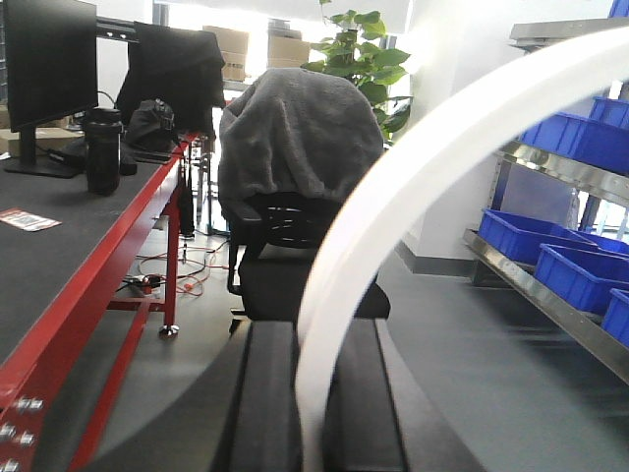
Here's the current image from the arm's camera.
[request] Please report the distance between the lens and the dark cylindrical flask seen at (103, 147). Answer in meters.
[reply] 1.172 m
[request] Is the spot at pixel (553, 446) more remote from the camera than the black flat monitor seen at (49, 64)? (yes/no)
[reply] yes
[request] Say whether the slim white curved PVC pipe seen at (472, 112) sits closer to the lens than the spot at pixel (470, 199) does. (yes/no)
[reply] yes
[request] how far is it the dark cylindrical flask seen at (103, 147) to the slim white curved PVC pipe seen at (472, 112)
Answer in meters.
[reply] 1.214 m
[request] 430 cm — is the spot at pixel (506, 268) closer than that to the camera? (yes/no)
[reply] yes
